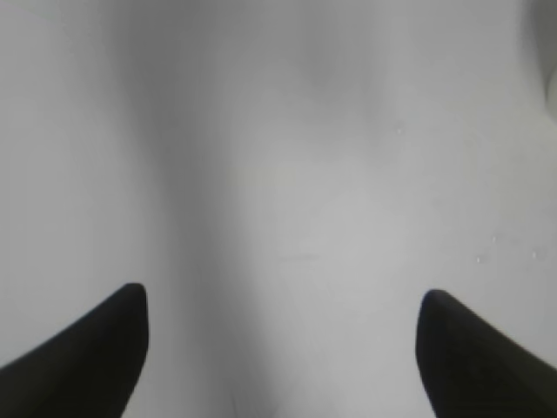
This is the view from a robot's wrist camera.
I want to know how far the surface at (423, 243) is from the camera. [millimeters] Answer in JSON.
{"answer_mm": 279}

I want to know how far the surface at (486, 72) is from the camera. [millimeters] Answer in JSON.
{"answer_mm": 251}

I want to know how far the surface at (32, 26) is from the camera. [millimeters] Answer in JSON.
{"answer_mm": 302}

